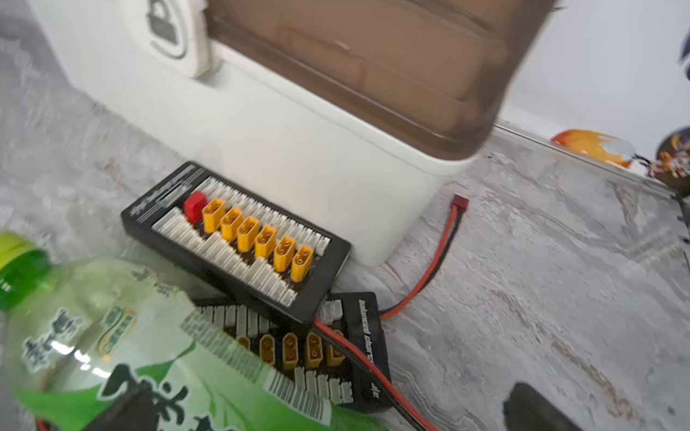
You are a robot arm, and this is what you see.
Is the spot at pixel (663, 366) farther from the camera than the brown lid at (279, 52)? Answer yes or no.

yes

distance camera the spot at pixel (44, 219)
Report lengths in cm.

Estimated at 24.6 centimetres.

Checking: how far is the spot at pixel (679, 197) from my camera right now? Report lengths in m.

0.439 metres or so.

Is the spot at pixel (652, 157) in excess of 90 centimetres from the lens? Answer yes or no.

no

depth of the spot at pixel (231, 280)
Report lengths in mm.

Looks like 220 millimetres.

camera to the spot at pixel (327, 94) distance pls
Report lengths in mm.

It's about 171 millimetres away.

